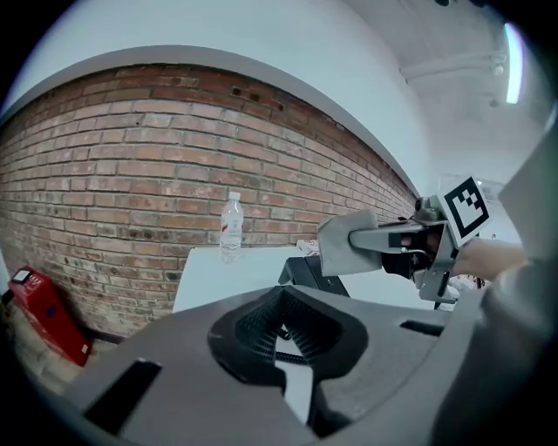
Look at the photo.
- Please determine how far apart the cloth near (337, 247) and the telephone near (305, 273) are.
- Looks like 115 mm.
- What's the distance to the cloth near (337, 247) from the camera position?
- 197 mm or so.
- Are the camera and the telephone near (305, 273) separated by more than 100 mm?
- yes
- I'm wondering how far pixel (352, 182) is from pixel (295, 198).
- Roughly 446 mm.
- Of the two, pixel (352, 182) and pixel (295, 198), which is closest to the camera?
- That's pixel (295, 198).
- I need to know: is pixel (309, 152) over 300 mm from the camera?
- yes
